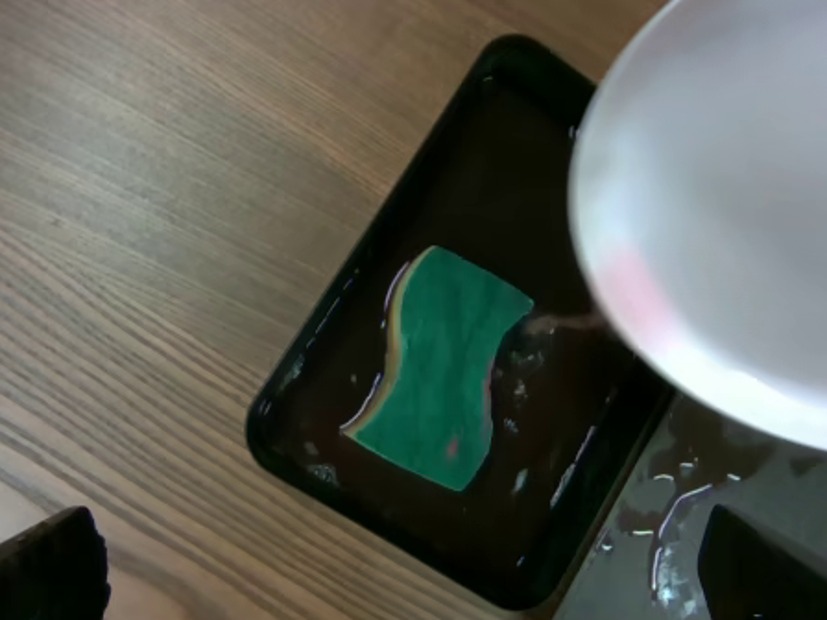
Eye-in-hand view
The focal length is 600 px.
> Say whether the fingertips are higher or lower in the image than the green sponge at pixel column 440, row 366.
Lower
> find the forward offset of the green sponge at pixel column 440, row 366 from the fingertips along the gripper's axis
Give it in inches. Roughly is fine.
9 inches
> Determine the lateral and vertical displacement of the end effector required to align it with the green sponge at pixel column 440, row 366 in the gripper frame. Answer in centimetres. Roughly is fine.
Right 2 centimetres, down 10 centimetres
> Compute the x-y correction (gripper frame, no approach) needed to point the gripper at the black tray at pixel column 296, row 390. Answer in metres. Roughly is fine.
Left 0.06 metres, down 0.10 metres
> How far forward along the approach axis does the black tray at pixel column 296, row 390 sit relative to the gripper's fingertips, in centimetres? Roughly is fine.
21 centimetres
